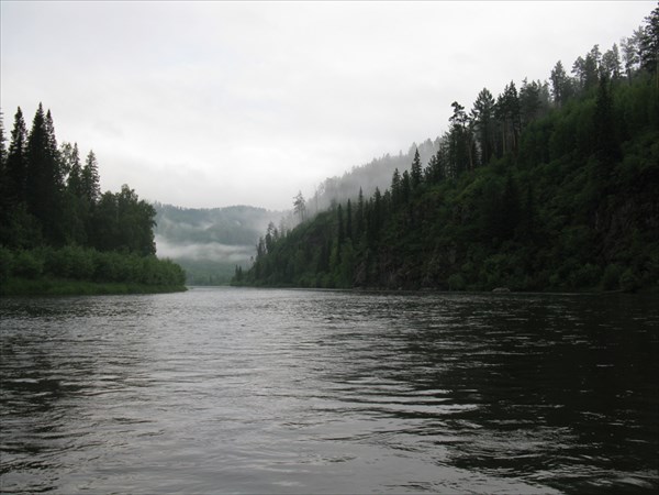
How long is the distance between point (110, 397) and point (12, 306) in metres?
50.7

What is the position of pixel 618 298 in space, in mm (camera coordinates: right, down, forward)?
(36488, 6439, 64812)

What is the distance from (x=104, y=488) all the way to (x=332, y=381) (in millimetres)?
10002

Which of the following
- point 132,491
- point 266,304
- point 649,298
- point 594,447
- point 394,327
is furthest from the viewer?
point 266,304

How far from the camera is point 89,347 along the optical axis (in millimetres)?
26516

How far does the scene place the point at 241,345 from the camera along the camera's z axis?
90.7 feet

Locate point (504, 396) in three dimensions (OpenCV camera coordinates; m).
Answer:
(5.02, 4.27, 14.74)

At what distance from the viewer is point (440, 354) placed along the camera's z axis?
2305 centimetres

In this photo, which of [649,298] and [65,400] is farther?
[649,298]

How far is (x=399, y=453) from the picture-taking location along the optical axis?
10.1m

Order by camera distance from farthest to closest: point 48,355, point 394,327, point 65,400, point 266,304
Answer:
point 266,304, point 394,327, point 48,355, point 65,400

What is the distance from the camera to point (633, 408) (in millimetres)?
13086

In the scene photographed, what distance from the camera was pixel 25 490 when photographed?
8430mm

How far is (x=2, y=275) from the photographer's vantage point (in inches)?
3103

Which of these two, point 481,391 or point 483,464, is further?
point 481,391

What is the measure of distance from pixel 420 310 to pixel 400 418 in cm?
4011

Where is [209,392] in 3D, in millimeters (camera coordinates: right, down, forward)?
(-3747, 4500, 16016)

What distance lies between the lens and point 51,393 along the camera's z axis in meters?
15.8

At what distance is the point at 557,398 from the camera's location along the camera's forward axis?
47.0ft

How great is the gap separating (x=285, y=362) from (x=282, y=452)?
1168cm

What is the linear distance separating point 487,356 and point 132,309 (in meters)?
45.6

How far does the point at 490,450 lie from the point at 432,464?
1.45 m

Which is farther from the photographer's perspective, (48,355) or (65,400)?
(48,355)
